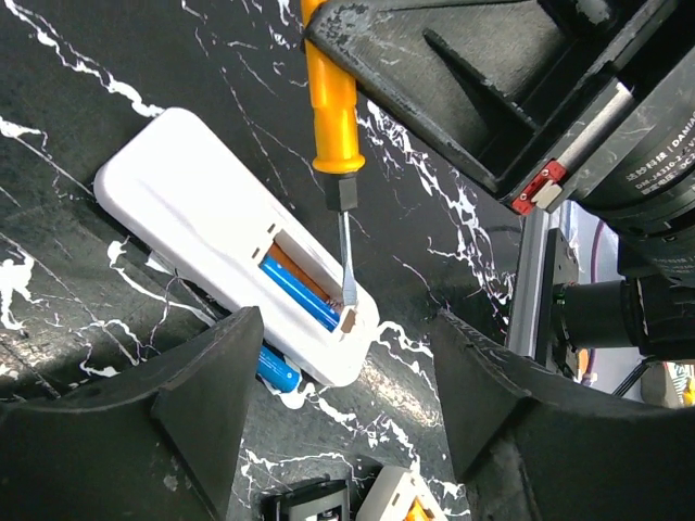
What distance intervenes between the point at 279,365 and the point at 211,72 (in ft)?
0.428

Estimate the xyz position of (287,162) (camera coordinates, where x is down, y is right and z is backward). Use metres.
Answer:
(-0.050, -0.030, -0.208)

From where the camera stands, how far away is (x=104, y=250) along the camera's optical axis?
5.60 inches

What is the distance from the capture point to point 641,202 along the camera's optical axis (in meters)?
0.161

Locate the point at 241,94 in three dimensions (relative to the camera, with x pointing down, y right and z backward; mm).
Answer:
(-79, -50, -195)

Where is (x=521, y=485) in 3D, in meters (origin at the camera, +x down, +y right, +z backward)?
(0.039, 0.030, -0.073)

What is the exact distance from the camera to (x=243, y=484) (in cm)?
16.3

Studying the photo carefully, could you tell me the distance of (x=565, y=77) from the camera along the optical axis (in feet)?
0.452

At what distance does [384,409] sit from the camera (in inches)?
8.98

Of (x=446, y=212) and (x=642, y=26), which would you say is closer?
(x=642, y=26)

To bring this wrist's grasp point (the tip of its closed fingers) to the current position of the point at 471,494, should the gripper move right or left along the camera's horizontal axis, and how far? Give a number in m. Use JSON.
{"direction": "right", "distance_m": 0.032}

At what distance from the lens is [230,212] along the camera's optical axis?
0.157 m

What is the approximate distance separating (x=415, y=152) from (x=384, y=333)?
0.133m

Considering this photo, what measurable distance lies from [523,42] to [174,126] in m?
0.122

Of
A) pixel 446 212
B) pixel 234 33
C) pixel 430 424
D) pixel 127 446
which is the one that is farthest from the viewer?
pixel 446 212

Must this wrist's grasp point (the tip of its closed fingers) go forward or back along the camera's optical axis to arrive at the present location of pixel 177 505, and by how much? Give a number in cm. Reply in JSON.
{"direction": "back", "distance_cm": 6.8}

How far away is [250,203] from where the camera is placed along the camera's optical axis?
163 millimetres

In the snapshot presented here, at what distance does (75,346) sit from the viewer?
0.131m

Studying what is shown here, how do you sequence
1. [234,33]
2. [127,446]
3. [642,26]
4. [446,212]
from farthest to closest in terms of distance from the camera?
[446,212], [234,33], [642,26], [127,446]

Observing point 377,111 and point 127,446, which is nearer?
point 127,446

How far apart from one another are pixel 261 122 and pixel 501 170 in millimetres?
116

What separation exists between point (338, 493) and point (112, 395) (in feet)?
0.453

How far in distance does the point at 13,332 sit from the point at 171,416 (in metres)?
0.079

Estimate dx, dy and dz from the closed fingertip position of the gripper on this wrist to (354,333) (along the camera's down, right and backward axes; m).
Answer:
(0.012, 0.004, -0.043)

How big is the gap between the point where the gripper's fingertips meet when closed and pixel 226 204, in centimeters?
6.0

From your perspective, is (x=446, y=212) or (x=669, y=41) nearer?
(x=669, y=41)

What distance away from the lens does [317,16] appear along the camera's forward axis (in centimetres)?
12.3
